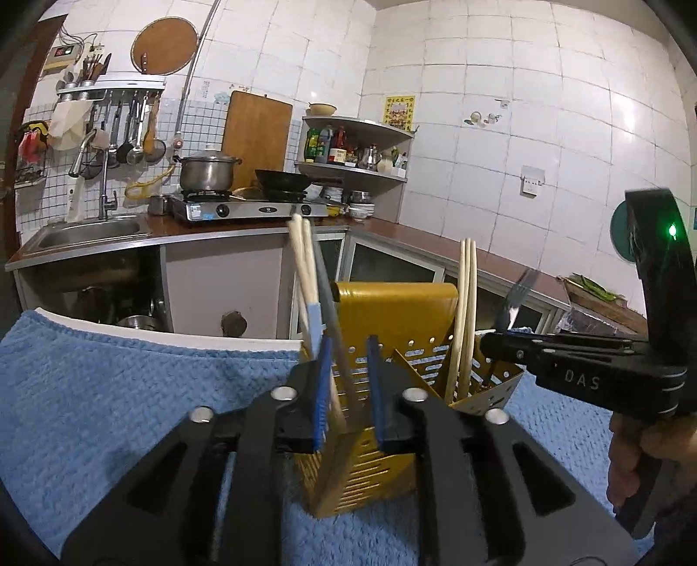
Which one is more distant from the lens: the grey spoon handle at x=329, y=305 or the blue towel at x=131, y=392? Of the grey spoon handle at x=329, y=305 and the blue towel at x=131, y=392, the more distant from the viewpoint is the blue towel.
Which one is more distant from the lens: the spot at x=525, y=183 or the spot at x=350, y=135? Of the spot at x=525, y=183 and the spot at x=350, y=135, the more distant from the viewpoint is the spot at x=350, y=135.
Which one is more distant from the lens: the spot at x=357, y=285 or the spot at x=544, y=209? Of the spot at x=357, y=285 and the spot at x=544, y=209, the more distant from the viewpoint is the spot at x=544, y=209.
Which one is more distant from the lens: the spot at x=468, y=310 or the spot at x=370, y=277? Of the spot at x=468, y=310 and the spot at x=370, y=277, the more distant from the viewpoint is the spot at x=370, y=277.
